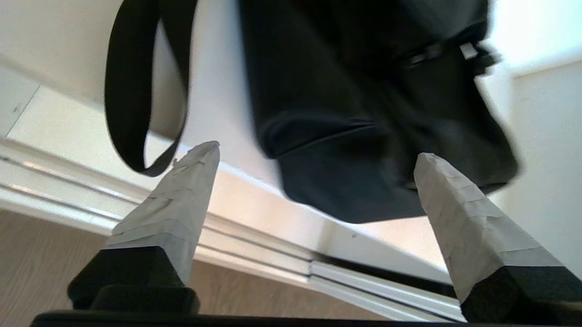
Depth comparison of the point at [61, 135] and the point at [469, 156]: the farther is the point at [61, 135].
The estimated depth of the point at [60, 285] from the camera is 22.5 inches.
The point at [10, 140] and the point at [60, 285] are 11.3 inches apart.
